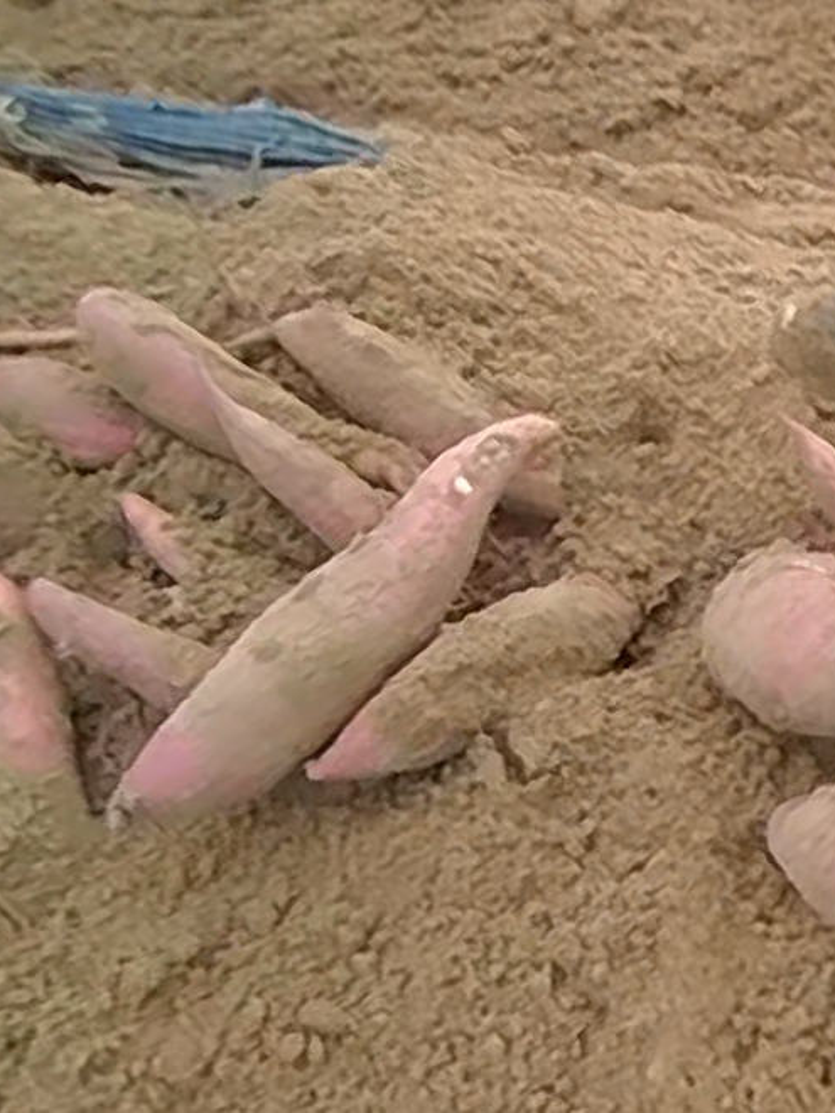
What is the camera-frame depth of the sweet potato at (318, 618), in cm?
64.8
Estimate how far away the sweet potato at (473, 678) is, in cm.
64.6
